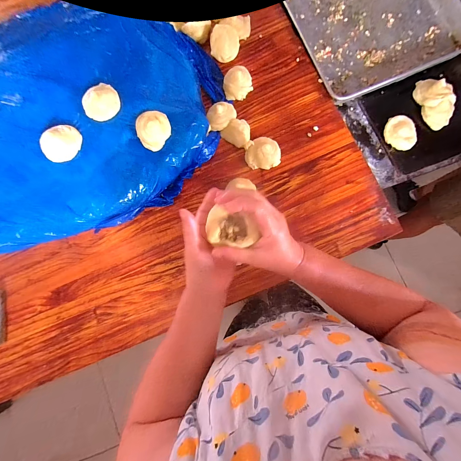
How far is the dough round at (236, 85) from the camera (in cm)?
58.6
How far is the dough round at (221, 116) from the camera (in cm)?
57.1
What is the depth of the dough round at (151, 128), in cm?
49.3
